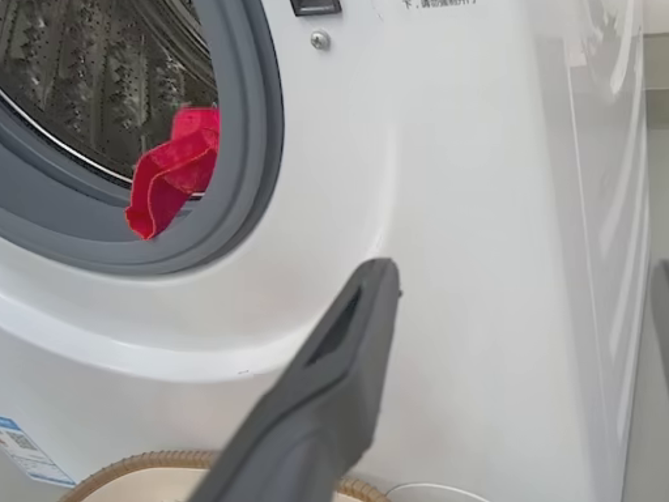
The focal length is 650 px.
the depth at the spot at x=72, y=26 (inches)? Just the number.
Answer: 24.9
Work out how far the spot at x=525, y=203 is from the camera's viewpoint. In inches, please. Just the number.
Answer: 10.1
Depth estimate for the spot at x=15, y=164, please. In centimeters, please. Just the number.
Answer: 49.3
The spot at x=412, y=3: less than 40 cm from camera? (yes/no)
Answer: yes
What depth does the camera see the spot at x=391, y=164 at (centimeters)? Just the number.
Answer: 28.1
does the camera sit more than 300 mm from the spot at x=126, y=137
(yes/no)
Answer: yes
